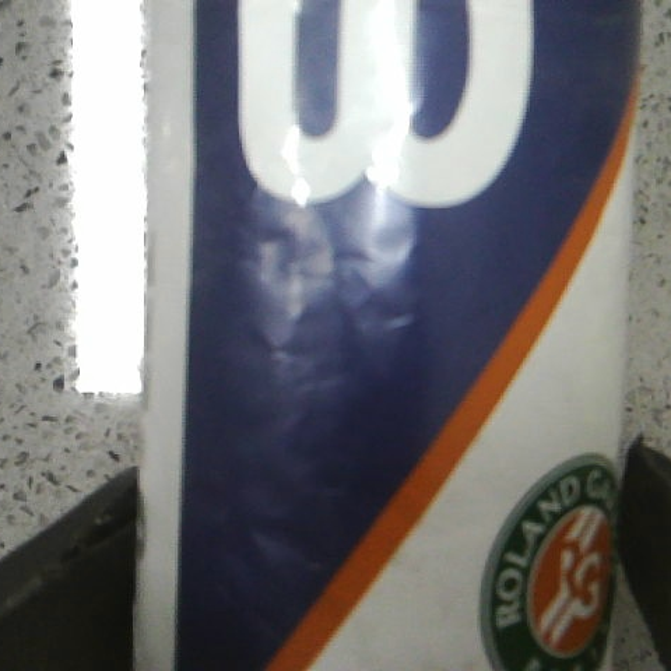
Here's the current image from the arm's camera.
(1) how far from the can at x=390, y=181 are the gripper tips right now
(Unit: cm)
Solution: 6.7
